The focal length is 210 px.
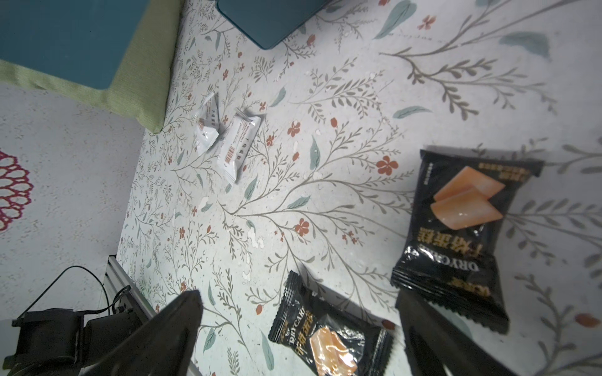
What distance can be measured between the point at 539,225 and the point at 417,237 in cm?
5.6

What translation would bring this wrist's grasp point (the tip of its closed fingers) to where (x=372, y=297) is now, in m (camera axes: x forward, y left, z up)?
(0.054, -0.052, -0.024)

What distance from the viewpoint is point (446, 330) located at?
0.231 feet

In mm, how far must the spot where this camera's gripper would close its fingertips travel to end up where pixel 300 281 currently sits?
84

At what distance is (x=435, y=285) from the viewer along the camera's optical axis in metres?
0.119

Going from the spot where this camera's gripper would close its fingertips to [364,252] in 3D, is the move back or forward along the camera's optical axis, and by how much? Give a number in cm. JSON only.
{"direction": "forward", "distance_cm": 6.2}

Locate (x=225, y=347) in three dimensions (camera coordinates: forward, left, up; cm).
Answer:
(23.4, 8.1, -16.9)

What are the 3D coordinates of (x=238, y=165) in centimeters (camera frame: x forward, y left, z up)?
(26.7, 7.6, 2.2)

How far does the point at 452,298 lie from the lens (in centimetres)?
11.3

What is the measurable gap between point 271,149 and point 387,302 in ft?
0.575

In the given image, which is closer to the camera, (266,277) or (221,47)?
(266,277)

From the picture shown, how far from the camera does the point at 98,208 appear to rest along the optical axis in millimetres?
583

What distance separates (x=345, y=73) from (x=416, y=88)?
0.219 feet

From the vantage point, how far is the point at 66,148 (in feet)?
1.747

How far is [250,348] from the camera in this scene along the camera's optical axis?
0.211 meters

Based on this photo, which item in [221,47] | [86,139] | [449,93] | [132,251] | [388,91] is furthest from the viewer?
[86,139]

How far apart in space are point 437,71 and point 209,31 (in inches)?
17.24

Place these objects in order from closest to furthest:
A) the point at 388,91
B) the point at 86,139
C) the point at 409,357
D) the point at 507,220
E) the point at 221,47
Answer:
the point at 409,357 → the point at 507,220 → the point at 388,91 → the point at 221,47 → the point at 86,139

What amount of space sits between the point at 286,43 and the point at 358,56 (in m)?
0.112

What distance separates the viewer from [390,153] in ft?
0.514

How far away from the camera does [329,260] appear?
0.570 feet

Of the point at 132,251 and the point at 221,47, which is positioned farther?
the point at 132,251

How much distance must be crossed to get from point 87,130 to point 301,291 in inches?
28.37

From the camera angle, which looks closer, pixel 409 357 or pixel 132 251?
pixel 409 357

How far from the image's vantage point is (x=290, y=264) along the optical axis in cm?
19.7

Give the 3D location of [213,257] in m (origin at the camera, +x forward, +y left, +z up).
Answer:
(0.278, 0.113, -0.091)

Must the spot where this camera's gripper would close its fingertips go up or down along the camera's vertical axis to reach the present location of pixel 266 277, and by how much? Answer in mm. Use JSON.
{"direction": "down", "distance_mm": 37}
